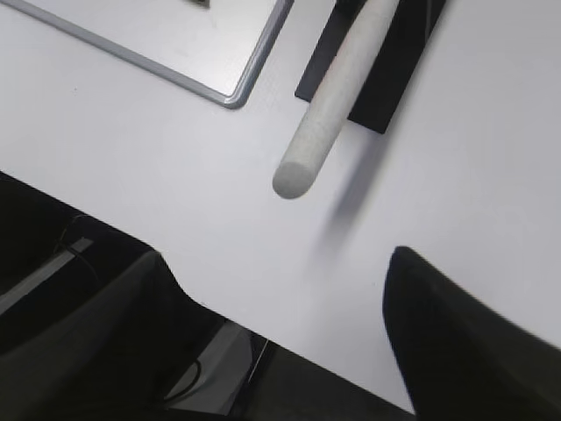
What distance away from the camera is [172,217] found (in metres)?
0.353

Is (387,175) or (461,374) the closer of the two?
(461,374)

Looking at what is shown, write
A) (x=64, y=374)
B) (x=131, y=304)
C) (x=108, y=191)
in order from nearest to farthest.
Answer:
(x=64, y=374)
(x=131, y=304)
(x=108, y=191)

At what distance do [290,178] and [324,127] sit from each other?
0.028 meters

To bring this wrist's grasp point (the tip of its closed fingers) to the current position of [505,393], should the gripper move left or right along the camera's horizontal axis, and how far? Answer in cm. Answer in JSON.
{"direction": "right", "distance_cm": 3.4}

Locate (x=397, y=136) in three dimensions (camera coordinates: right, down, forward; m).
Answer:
(0.092, -0.046, 0.343)

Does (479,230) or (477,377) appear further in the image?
(479,230)

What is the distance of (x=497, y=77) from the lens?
0.339 metres

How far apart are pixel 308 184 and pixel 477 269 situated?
200 millimetres

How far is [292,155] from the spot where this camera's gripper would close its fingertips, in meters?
0.086

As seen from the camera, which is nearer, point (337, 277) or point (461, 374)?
point (461, 374)

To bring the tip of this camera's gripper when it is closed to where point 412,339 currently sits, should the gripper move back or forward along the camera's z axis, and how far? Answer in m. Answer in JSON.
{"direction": "back", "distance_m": 0.019}

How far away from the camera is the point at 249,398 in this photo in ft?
2.900

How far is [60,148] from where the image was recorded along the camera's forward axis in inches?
14.24

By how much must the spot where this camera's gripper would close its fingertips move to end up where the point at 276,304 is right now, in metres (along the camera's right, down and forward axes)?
(-0.003, 0.063, 0.222)

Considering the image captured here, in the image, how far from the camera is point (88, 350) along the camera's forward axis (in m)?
0.074

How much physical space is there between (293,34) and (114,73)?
0.498 feet

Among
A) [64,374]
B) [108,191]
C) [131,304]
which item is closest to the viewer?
[64,374]

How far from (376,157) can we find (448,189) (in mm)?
61

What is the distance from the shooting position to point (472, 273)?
334 millimetres

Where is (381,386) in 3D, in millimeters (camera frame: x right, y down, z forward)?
(77, 148, 335)

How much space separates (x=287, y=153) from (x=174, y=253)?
189 millimetres

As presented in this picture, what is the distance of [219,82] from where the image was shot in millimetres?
348

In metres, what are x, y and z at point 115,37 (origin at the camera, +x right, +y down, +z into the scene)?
(-0.137, -0.129, 0.356)

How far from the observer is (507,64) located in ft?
1.110

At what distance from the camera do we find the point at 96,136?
1.180 ft

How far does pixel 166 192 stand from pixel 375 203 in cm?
17.0
